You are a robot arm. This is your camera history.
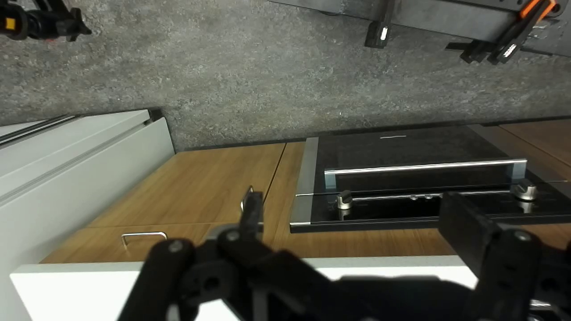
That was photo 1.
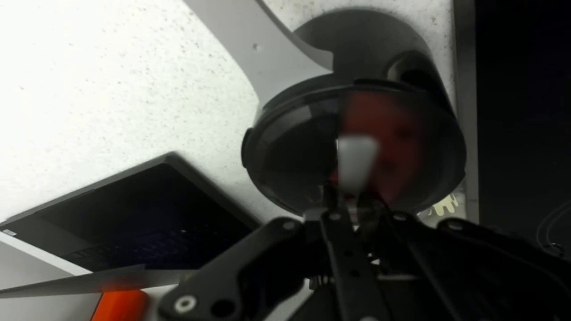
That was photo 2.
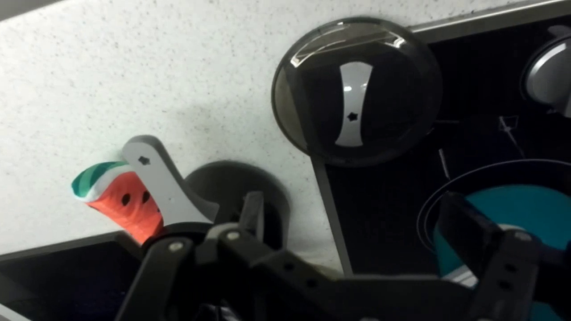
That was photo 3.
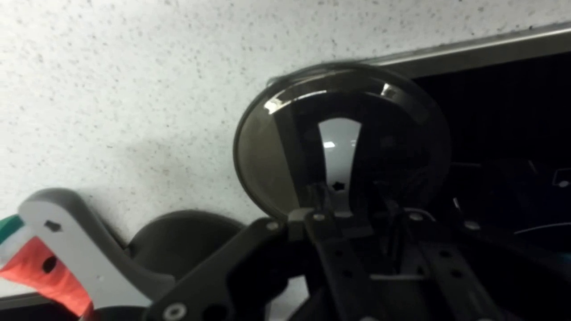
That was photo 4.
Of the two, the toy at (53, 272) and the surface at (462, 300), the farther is the toy at (53, 272).
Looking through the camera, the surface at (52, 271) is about 20 centimeters away.
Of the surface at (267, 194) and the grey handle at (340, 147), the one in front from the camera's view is the grey handle at (340, 147).
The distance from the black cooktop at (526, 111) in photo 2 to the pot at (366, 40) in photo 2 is 14 centimeters.
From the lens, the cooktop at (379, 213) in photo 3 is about 30 centimeters away.
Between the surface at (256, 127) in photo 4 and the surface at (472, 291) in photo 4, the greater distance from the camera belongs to the surface at (256, 127) in photo 4.
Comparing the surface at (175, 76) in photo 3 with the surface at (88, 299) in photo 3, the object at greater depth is the surface at (88, 299) in photo 3.
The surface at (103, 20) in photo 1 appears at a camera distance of 137 centimeters.
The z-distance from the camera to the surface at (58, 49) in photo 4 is 16 centimeters.
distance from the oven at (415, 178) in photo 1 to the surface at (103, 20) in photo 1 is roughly 138 centimeters
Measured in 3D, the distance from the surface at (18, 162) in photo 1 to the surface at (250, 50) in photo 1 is 86 centimeters.
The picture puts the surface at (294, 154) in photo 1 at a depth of 119 centimeters.
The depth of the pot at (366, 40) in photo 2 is 16 centimeters.
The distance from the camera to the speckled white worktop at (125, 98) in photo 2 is 26 centimeters.
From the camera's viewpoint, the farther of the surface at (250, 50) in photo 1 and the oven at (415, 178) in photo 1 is the surface at (250, 50) in photo 1.
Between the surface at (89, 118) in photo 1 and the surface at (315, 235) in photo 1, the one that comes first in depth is the surface at (315, 235) in photo 1.
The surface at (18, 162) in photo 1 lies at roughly 85 centimeters from the camera.
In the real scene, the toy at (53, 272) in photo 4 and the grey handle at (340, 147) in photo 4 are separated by 19 centimeters, point to point.
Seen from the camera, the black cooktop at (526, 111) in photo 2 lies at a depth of 23 centimeters.
